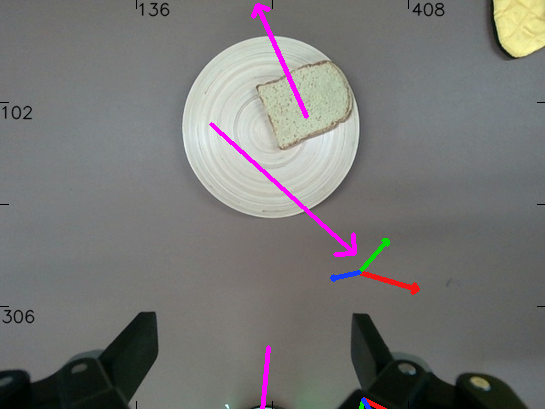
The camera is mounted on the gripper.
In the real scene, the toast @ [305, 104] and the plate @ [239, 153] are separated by 0.145m, point to point.
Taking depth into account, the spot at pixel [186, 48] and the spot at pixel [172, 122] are 0.131m apart.
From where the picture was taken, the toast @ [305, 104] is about 0.553m away.
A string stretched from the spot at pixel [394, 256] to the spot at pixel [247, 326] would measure 0.322m.
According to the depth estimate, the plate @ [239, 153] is 0.598m from the camera.
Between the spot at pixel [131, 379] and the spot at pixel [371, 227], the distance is 0.553m.
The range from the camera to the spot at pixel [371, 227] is 0.625m.
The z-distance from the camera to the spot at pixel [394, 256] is 0.632m.
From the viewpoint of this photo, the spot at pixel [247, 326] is 0.664m away.
